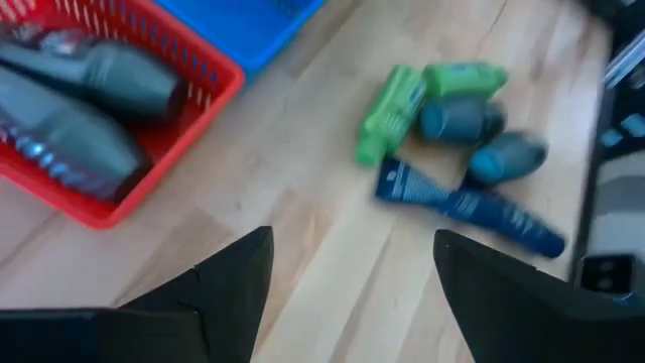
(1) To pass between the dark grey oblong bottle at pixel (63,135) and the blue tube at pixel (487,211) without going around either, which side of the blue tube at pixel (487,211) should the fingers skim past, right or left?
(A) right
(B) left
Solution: B
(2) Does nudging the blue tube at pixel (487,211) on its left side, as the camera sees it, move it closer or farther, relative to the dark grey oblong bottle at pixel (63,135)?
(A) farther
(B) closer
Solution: A
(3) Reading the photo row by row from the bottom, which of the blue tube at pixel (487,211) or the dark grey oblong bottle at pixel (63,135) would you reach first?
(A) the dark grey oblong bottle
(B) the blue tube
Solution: B
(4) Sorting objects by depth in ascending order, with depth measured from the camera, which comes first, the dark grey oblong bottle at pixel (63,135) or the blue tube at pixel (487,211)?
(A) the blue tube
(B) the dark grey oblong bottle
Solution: B
